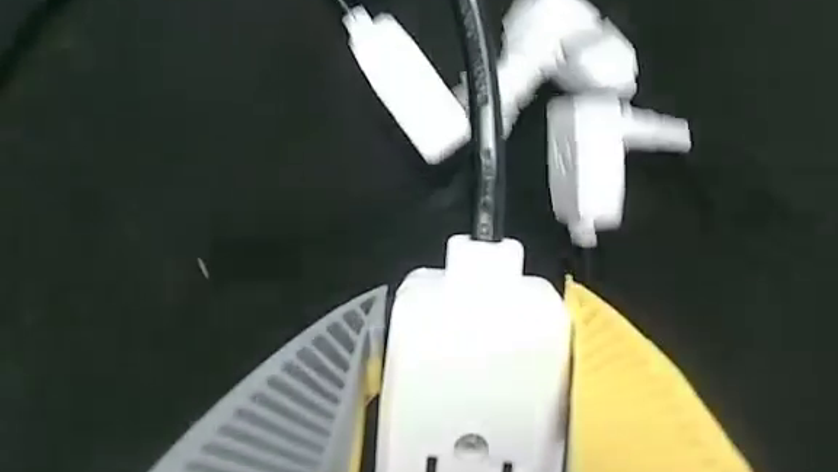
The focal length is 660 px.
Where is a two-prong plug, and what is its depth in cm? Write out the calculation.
Location: (589, 160)
Edge pixels: (618, 99), (618, 227)
Apparent size = 227 - 99 = 128 px
Physical size: about 5.4 cm
Distance from the camera = focal length * physical size / apparent size = 660 * 5.4 / 128 = 27.8 cm
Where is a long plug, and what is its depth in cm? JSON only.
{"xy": [410, 99], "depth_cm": 24.5}
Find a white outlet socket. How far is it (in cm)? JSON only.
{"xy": [473, 421], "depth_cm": 10.8}
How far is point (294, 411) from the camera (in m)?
0.094
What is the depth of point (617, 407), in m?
0.096
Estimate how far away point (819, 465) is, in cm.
34.2
